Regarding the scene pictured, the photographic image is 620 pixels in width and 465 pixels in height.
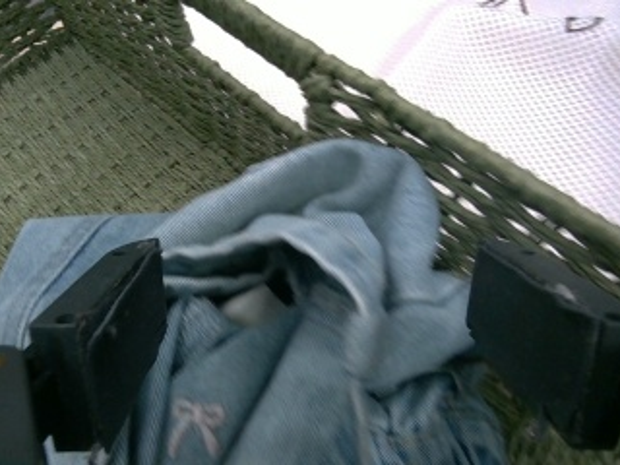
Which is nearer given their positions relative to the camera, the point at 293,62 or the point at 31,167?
the point at 293,62

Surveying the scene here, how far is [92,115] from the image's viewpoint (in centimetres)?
26.6

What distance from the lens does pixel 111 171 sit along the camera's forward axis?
0.246 metres

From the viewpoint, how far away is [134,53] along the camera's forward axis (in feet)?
0.820

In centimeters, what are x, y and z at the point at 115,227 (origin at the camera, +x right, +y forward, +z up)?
(-9.4, 19.7, 0.2)

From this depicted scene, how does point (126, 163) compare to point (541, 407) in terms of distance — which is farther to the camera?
point (126, 163)

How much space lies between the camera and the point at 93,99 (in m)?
0.272

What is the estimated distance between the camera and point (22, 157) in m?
0.247

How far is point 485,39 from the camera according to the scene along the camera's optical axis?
0.317 meters

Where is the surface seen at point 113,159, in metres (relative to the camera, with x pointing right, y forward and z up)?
(-0.121, 0.250, 0.045)

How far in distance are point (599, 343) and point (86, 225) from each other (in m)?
0.202

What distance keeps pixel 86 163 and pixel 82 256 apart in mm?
85

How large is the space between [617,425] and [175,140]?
25.0cm

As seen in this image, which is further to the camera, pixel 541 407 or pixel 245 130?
pixel 245 130

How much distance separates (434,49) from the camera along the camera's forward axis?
309mm

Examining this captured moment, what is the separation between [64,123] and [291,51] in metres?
0.177

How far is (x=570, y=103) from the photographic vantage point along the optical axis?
29.1 cm
